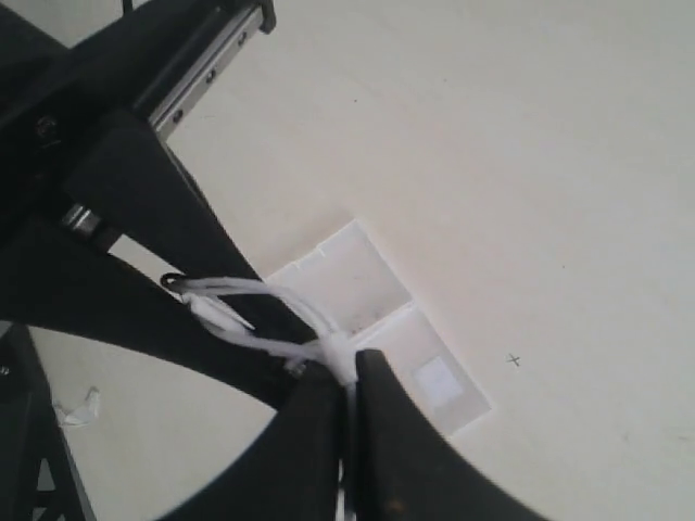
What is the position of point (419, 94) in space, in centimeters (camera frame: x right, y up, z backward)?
(7.4, 14.5, -53.8)

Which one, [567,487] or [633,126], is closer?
[567,487]

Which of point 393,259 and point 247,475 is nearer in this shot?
point 247,475

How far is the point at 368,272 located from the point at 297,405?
364 mm

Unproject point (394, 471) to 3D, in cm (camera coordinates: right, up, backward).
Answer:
(0.7, -3.1, -7.2)

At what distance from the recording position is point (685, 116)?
44.3cm

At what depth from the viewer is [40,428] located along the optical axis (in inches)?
18.13

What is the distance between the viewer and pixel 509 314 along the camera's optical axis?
1.327 ft

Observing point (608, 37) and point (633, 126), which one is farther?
point (608, 37)

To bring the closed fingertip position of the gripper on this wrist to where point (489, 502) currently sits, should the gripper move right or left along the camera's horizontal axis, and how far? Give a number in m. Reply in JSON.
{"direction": "right", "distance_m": 0.018}

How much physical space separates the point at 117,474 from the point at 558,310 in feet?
1.202

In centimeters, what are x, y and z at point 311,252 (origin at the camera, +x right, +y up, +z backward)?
(-3.1, -1.2, -47.8)

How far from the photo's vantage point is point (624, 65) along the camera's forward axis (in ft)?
1.588

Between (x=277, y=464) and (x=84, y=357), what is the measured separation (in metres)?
0.488

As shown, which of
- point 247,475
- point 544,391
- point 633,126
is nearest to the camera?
point 247,475

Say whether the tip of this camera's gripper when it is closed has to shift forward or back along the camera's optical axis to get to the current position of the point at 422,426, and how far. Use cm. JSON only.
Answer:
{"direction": "back", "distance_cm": 3.5}

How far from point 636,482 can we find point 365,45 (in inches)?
18.79

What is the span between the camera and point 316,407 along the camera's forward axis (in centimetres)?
8.9

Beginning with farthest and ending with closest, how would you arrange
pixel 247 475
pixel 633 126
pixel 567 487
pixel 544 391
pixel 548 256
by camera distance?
pixel 633 126 > pixel 548 256 > pixel 544 391 > pixel 567 487 > pixel 247 475

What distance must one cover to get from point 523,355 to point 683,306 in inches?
4.42

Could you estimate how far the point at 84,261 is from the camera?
0.123 metres

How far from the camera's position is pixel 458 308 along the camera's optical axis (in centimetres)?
41.8

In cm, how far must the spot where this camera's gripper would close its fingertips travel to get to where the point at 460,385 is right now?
29.1

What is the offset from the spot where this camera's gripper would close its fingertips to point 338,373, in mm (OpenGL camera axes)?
(-1, 6, 18)

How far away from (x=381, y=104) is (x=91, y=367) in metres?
0.372

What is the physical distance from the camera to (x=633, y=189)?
0.425 m

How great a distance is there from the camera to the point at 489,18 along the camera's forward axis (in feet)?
1.837
